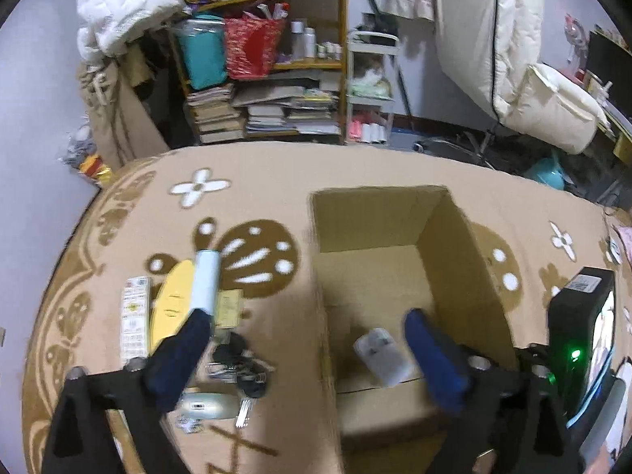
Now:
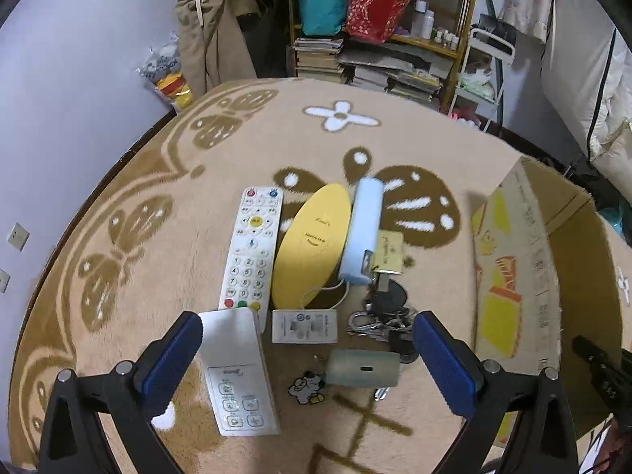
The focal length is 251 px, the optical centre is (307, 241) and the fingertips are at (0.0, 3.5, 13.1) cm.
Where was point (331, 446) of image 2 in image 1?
[218, 464]
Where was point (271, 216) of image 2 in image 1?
[141, 301]
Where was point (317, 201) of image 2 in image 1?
[172, 280]
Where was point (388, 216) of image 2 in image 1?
[228, 277]
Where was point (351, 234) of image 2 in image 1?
[191, 304]
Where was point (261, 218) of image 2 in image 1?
[135, 304]
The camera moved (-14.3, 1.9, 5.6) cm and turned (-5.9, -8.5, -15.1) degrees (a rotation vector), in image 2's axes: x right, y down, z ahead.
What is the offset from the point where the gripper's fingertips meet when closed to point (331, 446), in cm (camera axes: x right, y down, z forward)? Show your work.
In image 1: (218, 464)
Lens distortion: too large to triangulate
Depth by eye ≈ 15.5 cm
Right of the camera ≈ 1.9 cm
Down from the camera ≈ 16.9 cm
From the fingertips = (right, down, depth) − fingertips = (1.9, 16.9, 15.5) − (0.0, 3.5, 13.1) = (1.9, 13.4, 2.4) cm
Between the fingers? no
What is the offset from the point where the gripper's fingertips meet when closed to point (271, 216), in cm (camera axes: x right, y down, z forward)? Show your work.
In image 1: (141, 301)
Lens distortion: too large to triangulate
Depth by eye ≈ 23.7 cm
Right of the camera = (x − centre x) × depth / focal length = (271 − 307) × 23.7 / 251 = -3.4 cm
Down from the camera = (y − centre y) × depth / focal length = (216 − 241) × 23.7 / 251 = -2.4 cm
From the fingertips = (right, down, depth) − fingertips = (-3.4, -2.4, 23.7) − (0.0, 3.5, 13.1) = (-3.4, -5.9, 10.6) cm
Between the fingers? no
